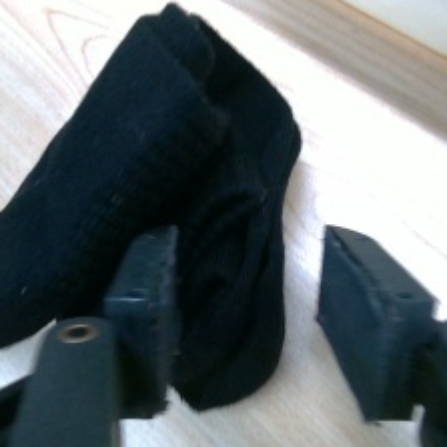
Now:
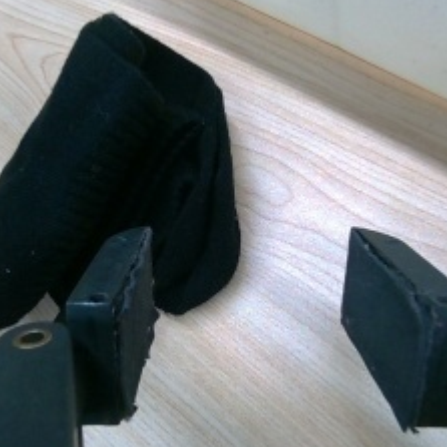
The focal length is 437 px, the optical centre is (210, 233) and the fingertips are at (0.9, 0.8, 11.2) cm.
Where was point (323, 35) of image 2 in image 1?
[430, 40]
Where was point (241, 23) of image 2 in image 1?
[324, 16]
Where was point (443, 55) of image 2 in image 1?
out of view
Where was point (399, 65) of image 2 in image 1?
out of view
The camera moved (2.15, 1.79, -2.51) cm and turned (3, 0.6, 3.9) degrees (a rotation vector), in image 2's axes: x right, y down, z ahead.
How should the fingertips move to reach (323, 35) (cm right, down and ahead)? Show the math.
Same point in image 1: (430, 40)
Lens distortion: small
Corrected for the turn = (430, 40) rotated by (-3, -0.6, -3.9) degrees = (407, 54)
Parallax in x = 407 - 323 = 84 px
Pixels from centre = 407 - 210 = 197 px
Depth = (focal length · move right - pixels from centre · move ahead) / parallax = (437 · 2.15 - 197 · (-2.51)) / 84 = (939.55 - (-494.47)) / 84 = 1434.02 / 84 = 17.1 cm
Right of the camera = (x - centre x) · depth / focal length = (323 - 210) · 17.1 / 437 = 4.4 cm
Down from the camera = (y - centre y) · depth / focal length = (35 - 233) · 17.1 / 437 = -7.7 cm
Offset = (right, down, depth) - fingertips = (4.4, -7.7, 17.1) - (0.9, 0.8, 11.2) = (3.5, -8.5, 5.9) cm
Between the fingers? no
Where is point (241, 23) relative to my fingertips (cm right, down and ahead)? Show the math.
Same point in image 1: (324, 16)
Lens distortion: small
Corrected for the turn = (324, 16) rotated by (-3, -0.6, -3.9) degrees = (303, 37)
Parallax in x = 303 - 241 = 62 px
Pixels from centre = 303 - 210 = 93 px
Depth = (focal length · move right - pixels from centre · move ahead) / parallax = (437 · 2.15 - 93 · (-2.51)) / 62 = (939.55 - (-233.43)) / 62 = 1172.98 / 62 = 18.9 cm
Right of the camera = (x - centre x) · depth / focal length = (241 - 210) · 18.9 / 437 = 1.3 cm
Down from the camera = (y - centre y) · depth / focal length = (23 - 233) · 18.9 / 437 = -9.1 cm
Offset = (right, down, depth) - fingertips = (1.3, -9.1, 18.9) - (0.9, 0.8, 11.2) = (0.4, -9.9, 7.7) cm
Between the fingers? no
